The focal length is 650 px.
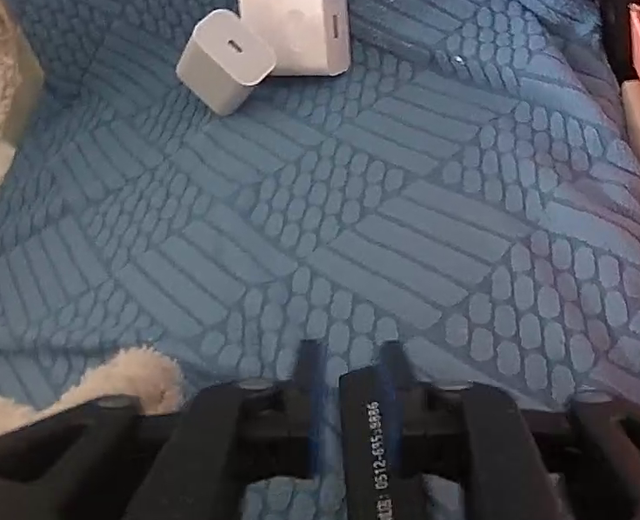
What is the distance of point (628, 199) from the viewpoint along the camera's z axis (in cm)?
24.3

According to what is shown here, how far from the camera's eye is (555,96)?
0.277m

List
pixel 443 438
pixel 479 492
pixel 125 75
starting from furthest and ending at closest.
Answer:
1. pixel 125 75
2. pixel 443 438
3. pixel 479 492

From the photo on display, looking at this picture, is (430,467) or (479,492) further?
(430,467)

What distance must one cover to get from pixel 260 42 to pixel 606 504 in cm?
31.3

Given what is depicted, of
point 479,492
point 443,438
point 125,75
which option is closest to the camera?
point 479,492

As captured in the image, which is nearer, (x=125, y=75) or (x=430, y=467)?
(x=430, y=467)

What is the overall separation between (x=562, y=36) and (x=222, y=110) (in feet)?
0.638

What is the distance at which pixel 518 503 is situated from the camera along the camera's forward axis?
6.5 cm

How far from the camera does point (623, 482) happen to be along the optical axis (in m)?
0.067

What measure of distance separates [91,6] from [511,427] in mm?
380

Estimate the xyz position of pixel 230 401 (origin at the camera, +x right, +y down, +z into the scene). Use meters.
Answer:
(-0.013, 0.021, 0.093)

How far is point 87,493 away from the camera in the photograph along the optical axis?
2.82 inches

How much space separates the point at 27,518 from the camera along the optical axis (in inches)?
2.34

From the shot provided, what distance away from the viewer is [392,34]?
34.7cm

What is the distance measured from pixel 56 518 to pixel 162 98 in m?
0.387

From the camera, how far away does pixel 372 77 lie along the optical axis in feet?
1.165

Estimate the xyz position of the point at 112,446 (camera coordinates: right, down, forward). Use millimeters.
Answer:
(-28, 25, 80)

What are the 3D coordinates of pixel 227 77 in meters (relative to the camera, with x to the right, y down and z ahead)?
(-0.051, -0.099, 0.343)

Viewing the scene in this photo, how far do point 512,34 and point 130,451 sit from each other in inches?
11.84

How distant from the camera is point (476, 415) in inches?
3.48
